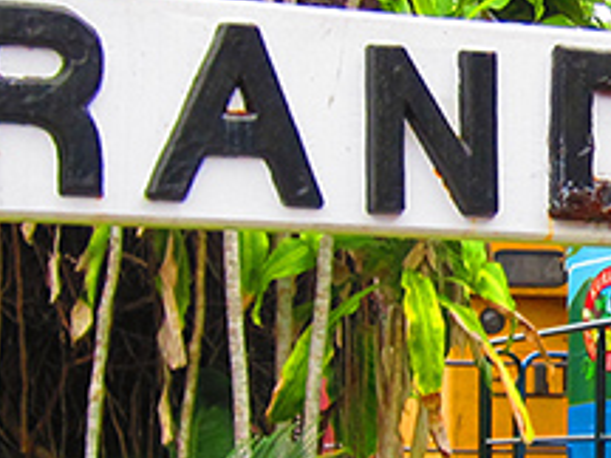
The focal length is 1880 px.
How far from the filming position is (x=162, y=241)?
11.3ft

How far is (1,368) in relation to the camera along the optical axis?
147 inches

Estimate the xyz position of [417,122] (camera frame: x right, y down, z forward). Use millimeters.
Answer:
(109, -103, 1824)

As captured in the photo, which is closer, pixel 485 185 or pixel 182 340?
pixel 485 185

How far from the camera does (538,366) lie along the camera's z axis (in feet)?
31.5

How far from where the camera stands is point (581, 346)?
8.34m

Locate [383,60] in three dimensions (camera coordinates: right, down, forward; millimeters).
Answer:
(76, -163, 1820)

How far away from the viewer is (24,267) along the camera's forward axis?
12.1 ft

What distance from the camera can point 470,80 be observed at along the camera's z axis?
1.84 meters

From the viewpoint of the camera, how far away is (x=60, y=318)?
3699mm

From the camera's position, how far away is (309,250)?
3.29 m

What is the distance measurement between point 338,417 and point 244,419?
539 millimetres

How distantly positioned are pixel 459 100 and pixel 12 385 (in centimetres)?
207

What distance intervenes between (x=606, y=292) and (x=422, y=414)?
479 cm

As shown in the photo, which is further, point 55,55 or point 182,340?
point 182,340

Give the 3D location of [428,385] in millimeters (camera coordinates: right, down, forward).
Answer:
(216, 276, 3296)

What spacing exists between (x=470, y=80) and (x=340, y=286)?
187 centimetres

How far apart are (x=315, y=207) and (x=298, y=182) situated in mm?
29

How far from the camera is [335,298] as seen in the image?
12.3ft

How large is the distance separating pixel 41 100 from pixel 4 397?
204 centimetres
